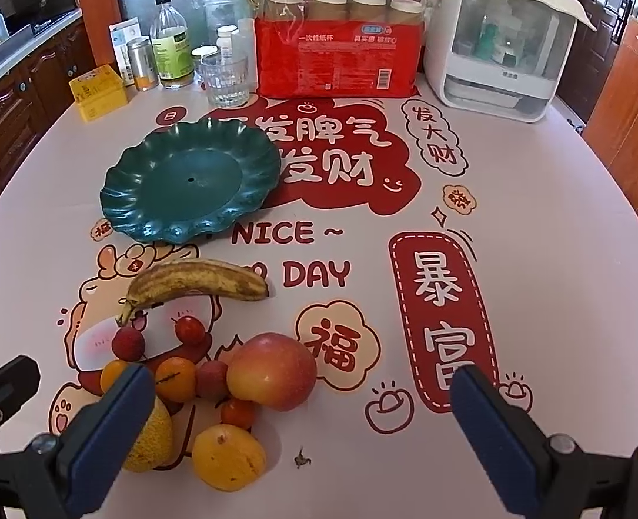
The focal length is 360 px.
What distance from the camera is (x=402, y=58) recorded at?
1.776ft

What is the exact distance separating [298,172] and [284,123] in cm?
12.7

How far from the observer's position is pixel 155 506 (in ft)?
0.744

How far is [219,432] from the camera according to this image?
23.4 centimetres

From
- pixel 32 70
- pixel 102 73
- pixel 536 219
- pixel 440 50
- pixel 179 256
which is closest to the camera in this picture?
pixel 179 256

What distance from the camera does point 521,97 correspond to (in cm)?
56.3

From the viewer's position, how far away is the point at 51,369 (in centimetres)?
28.7

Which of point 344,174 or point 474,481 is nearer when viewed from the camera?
point 474,481

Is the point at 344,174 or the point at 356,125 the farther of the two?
the point at 356,125

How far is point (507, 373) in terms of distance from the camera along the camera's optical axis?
0.314 meters

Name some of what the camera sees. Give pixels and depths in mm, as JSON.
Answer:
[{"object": "red-yellow apple", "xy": [272, 370], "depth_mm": 251}, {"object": "spotted banana", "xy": [196, 283], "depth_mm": 330}, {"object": "speckled pear", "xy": [152, 438], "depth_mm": 224}, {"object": "orange fruit", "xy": [229, 455], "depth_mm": 221}, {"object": "tangerine", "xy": [176, 377], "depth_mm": 265}, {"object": "dark green scalloped plate", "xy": [190, 182], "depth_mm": 442}]

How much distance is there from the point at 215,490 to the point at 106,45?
856 millimetres

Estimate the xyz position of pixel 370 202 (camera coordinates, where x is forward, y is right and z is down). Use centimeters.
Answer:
(44.2, 6.4, -7.1)

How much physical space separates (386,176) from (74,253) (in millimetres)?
423

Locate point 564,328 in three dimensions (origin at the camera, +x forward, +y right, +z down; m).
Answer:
(0.345, 0.289, 0.080)

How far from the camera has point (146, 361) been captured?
30.6 cm

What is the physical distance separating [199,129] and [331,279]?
12.26 inches

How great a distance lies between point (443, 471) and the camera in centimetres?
26.0
